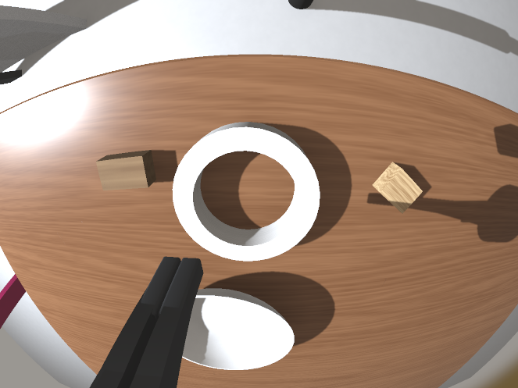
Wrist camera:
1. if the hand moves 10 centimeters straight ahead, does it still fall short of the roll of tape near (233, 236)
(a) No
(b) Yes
a
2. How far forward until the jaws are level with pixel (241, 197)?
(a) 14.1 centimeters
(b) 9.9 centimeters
b
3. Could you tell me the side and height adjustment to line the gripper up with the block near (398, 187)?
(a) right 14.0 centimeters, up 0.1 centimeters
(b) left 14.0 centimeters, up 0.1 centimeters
a
